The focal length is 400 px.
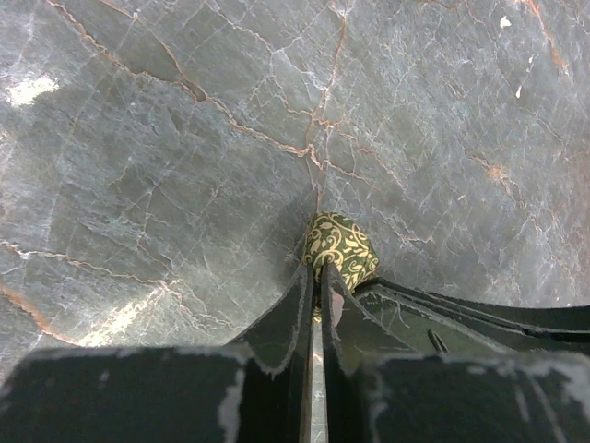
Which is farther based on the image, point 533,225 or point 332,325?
point 533,225

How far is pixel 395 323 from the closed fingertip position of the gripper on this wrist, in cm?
5.2

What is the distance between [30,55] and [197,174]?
0.067 meters

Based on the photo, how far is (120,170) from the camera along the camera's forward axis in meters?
0.157

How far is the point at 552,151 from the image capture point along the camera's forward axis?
29.7 centimetres

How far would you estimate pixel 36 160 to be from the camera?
0.471 ft

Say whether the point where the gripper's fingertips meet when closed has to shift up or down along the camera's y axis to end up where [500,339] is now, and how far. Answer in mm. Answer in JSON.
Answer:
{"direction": "down", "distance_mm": 30}

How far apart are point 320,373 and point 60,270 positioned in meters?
0.107

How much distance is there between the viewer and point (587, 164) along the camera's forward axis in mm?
328

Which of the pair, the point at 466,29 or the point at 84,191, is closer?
the point at 84,191

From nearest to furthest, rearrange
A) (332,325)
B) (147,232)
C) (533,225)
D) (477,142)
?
(332,325)
(147,232)
(477,142)
(533,225)

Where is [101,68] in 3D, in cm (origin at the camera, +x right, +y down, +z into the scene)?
(-6.9, -5.5, 14.7)

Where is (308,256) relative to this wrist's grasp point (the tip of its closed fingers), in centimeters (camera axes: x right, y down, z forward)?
(-0.3, -0.6, 0.1)

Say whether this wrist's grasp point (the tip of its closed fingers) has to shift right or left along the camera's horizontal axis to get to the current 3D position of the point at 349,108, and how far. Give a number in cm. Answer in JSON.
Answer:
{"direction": "right", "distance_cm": 2.0}

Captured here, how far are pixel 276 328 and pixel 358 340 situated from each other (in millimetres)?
19

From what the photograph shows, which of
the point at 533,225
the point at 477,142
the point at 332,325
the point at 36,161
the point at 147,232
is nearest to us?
the point at 332,325

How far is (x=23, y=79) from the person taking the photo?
0.452 ft

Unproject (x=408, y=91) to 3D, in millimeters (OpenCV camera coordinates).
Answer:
(63, -72, 216)

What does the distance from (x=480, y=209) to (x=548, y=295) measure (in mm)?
142

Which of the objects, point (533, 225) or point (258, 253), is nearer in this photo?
point (258, 253)

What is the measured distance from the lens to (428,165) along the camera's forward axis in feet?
0.771

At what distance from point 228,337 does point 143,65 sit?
12.4 centimetres

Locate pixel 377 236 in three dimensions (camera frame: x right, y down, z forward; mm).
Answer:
(48, 9, 227)

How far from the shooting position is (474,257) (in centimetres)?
27.5

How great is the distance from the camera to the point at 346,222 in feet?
0.506

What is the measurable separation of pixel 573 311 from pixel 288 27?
0.598 ft

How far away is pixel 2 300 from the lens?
148 mm
